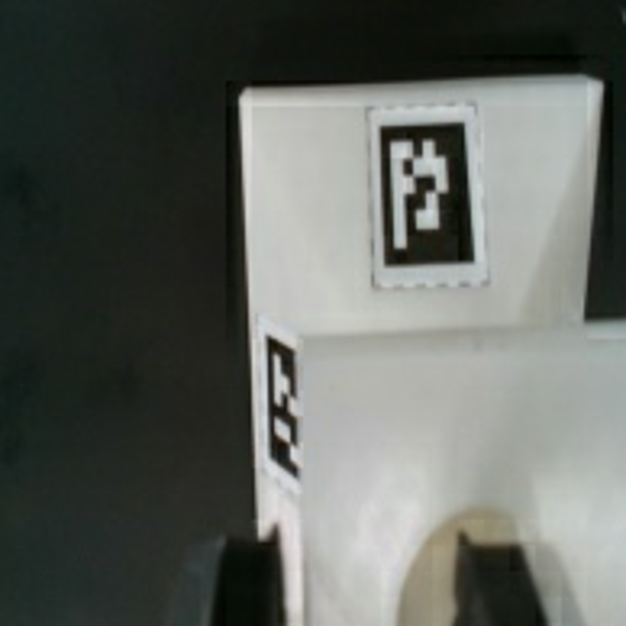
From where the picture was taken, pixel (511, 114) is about 10.5 cm away.
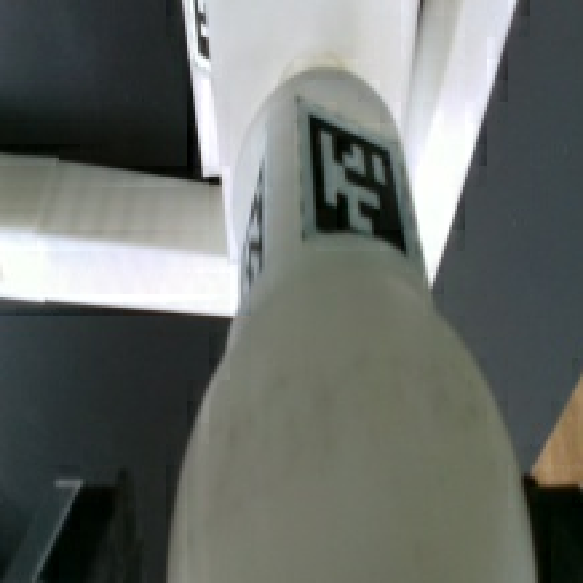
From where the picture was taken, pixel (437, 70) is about 15.8 cm away.
